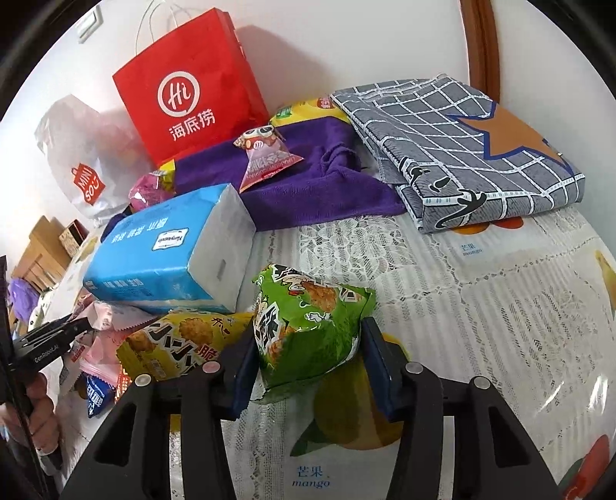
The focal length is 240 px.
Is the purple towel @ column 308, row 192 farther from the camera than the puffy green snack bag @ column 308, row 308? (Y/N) Y
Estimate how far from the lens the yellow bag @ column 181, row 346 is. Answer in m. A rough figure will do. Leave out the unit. 0.09
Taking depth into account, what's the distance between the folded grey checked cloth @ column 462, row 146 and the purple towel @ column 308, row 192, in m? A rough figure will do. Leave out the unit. 0.19
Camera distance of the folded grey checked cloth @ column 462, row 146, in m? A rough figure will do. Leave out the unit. 0.20
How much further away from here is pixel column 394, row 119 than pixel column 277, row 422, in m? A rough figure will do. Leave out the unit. 0.16
